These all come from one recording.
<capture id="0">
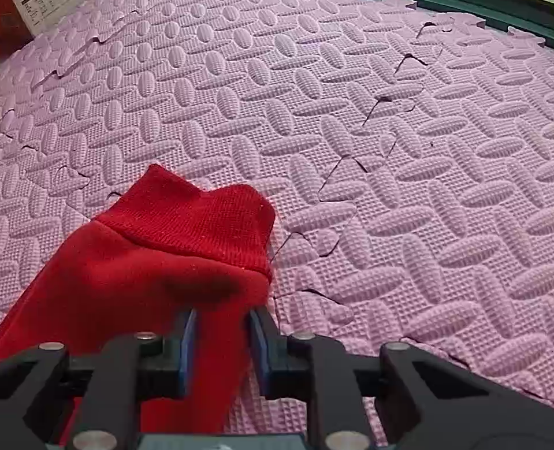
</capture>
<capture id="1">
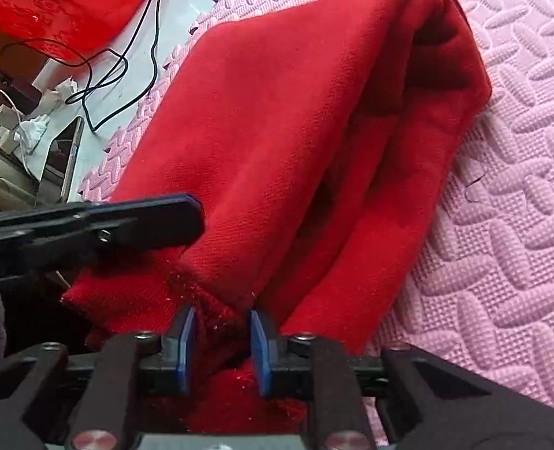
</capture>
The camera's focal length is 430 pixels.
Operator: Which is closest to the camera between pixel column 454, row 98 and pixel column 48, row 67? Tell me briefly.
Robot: That's pixel column 454, row 98.
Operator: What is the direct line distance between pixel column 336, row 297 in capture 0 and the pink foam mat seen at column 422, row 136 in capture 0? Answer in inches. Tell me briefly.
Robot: Somewhere around 4.5 inches.
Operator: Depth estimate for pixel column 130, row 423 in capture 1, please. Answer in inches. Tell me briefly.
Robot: It's about 2.3 inches away.
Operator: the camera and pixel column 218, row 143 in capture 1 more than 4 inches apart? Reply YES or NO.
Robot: YES.
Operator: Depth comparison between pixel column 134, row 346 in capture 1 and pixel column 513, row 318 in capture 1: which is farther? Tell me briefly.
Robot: Pixel column 513, row 318 in capture 1, it's more distant.
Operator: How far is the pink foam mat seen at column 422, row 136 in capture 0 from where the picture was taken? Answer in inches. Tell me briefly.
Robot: I'd say 9.3 inches.
